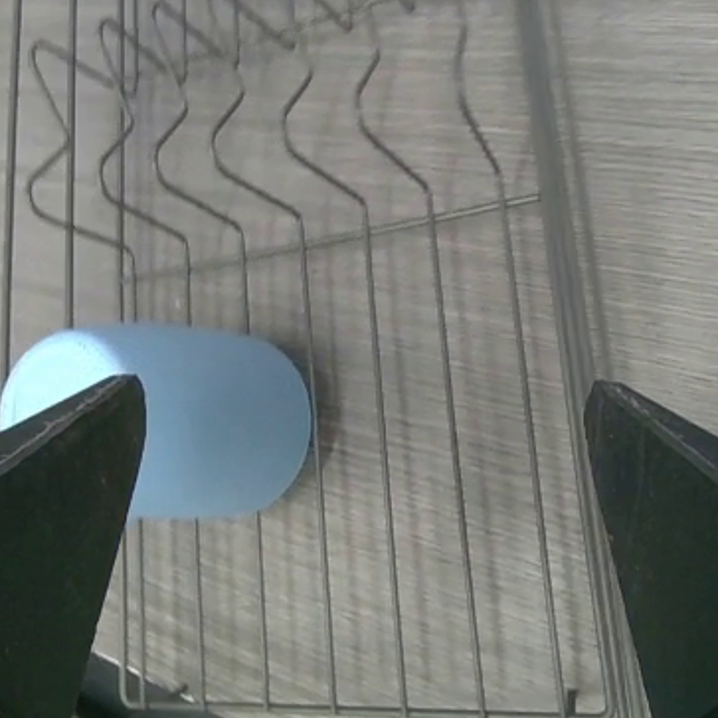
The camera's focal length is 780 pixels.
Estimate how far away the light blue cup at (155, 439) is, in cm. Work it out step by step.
Actual size ~ 6.6 cm
Endpoints: (155, 325), (155, 517)
Size in pixels = 517 - 325 = 192 px
Depth = focal length * actual size / size in pixels = 780 * 6.6 / 192 = 26.8 cm
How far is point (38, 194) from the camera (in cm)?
43.8
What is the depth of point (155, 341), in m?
0.26
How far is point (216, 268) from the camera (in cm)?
38.2
